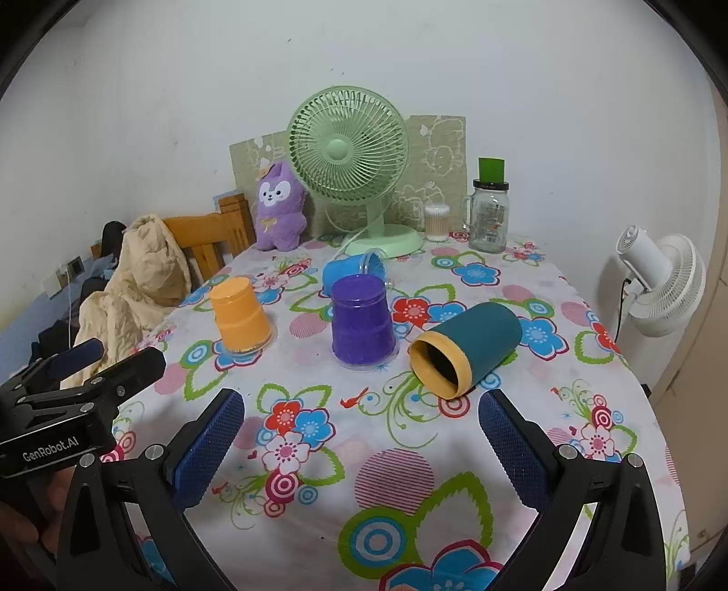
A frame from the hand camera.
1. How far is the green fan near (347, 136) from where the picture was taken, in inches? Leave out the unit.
14.9
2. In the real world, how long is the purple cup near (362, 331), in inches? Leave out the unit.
3.7
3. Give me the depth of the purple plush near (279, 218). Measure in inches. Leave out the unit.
23.3
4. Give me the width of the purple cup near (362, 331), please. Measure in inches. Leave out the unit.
2.3
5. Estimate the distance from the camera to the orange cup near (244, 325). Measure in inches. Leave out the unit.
11.9
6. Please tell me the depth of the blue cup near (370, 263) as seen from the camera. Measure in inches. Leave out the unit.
15.0
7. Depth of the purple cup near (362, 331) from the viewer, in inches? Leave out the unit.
10.4
